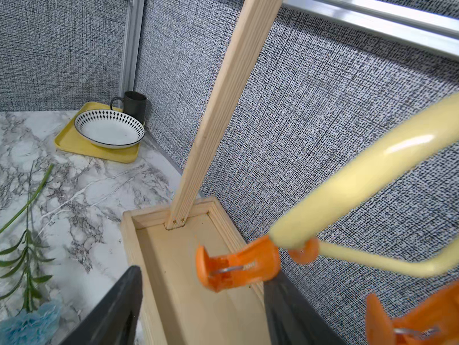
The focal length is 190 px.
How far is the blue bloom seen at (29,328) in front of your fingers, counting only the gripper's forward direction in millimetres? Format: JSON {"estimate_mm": 64}
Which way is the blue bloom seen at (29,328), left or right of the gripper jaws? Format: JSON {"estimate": "left"}
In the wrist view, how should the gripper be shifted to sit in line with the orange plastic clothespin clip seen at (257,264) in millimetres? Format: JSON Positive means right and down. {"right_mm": 23, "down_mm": -17}
